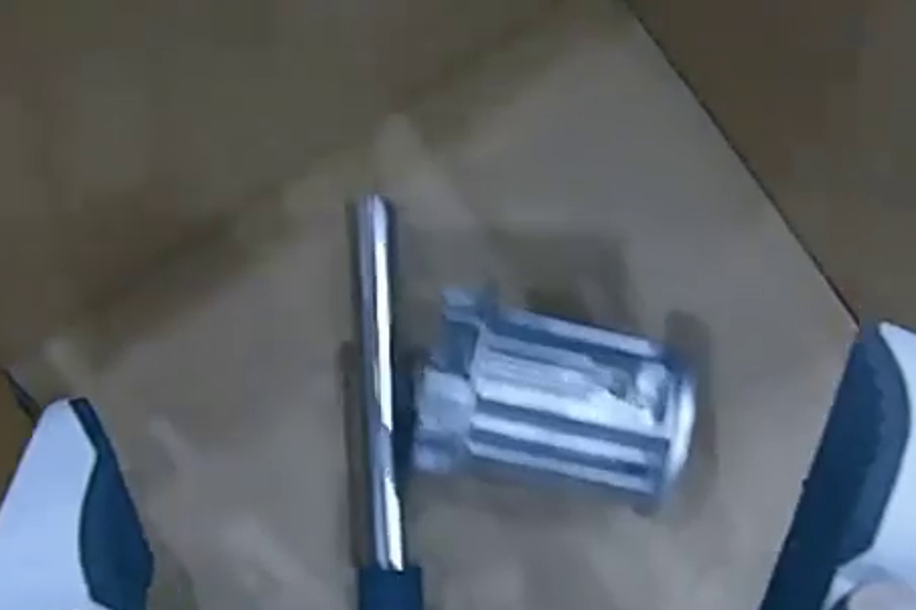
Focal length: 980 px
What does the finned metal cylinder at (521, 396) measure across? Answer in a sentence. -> The width across the finned metal cylinder at (521, 396) works out to 0.041 meters.
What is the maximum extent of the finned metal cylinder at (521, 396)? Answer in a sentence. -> The length of the finned metal cylinder at (521, 396) is about 0.071 meters.
